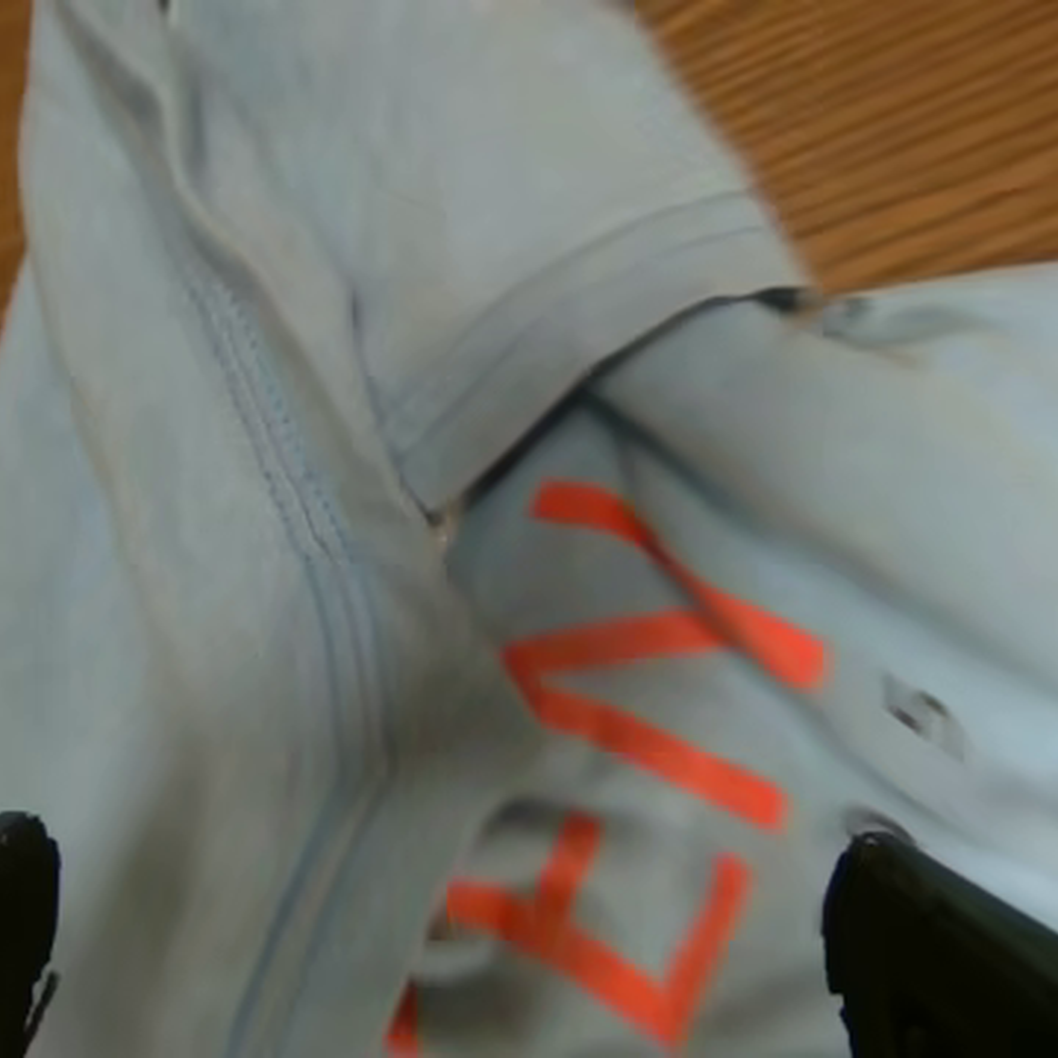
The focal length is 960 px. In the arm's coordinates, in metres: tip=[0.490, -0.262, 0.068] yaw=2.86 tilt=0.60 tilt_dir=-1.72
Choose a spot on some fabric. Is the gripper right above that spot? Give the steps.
Fabric: pixel (515, 583)
Where the gripper would land: (480, 785)
Error right in the picture ≈ 0.006 m
Error up in the picture ≈ 0.035 m
Picture right, in the arm's axes = (cos(yaw), sin(yaw)) = (cos(2.86), sin(2.86)) = (-0.961, 0.278)
Picture up, in the arm's axes = (-sin(yaw), cos(yaw)) = (-0.278, -0.961)
Move = error right * picture right + error up * picture up = 0.006 * (-0.961, 0.278) + 0.035 * (-0.278, -0.961) = (-0.015, -0.032) m
Target = tip + move = (0.490, -0.262) + (-0.015, -0.032) = (0.475, -0.294) m
Length of the move = sqrt((-0.015)^2 + (-0.032)^2) = 0.035 m
Lined up (within 0.02 m)? 0.035 >= 0.02, so no
